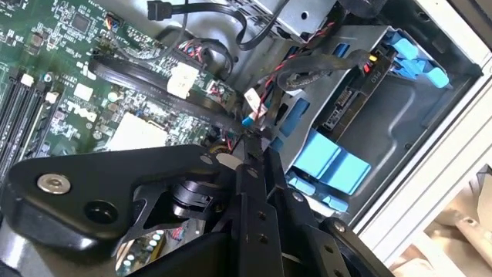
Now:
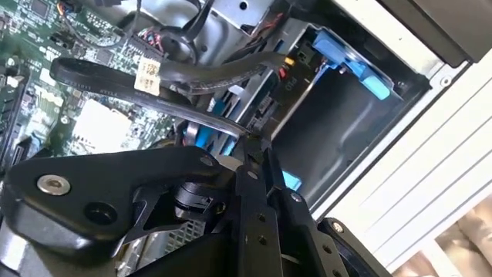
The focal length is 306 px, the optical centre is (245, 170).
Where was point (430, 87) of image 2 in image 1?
[482, 74]
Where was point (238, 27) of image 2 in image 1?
[298, 34]
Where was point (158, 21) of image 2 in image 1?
[193, 35]
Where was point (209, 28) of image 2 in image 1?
hidden
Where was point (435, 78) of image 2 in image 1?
[486, 66]
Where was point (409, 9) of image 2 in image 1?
[472, 11]
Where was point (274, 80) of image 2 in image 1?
[352, 76]
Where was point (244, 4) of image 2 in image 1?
[304, 14]
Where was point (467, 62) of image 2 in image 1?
out of view
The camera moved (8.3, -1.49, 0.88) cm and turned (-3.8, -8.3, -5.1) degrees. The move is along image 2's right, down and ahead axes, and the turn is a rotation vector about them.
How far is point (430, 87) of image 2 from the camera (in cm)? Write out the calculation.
Match in image 1: (482, 74)
Lens distortion: small
With the camera's turn undone = (482, 74) rotated by (3.8, 8.3, 5.1) degrees = (580, 63)
Shift in x = 580 - 430 = 150 px
Pixels from centre = 580 - 245 = 335 px
Depth = (focal length * move right - pixels from centre * move ahead) / shift = (306 * 8.3 - 335 * 0.88) / 150 = (2539.8 - 294.8) / 150 = 2245 / 150 = 15.0 cm
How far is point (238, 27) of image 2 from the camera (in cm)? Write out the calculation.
Match in image 1: (298, 34)
Lens distortion: small
With the camera's turn undone = (298, 34) rotated by (3.8, 8.3, 5.1) degrees = (362, 11)
Shift in x = 362 - 238 = 124 px
Pixels from centre = 362 - 245 = 117 px
Depth = (focal length * move right - pixels from centre * move ahead) / shift = (306 * 8.3 - 117 * 0.88) / 124 = (2539.8 - 102.96) / 124 = 2436.84 / 124 = 19.7 cm
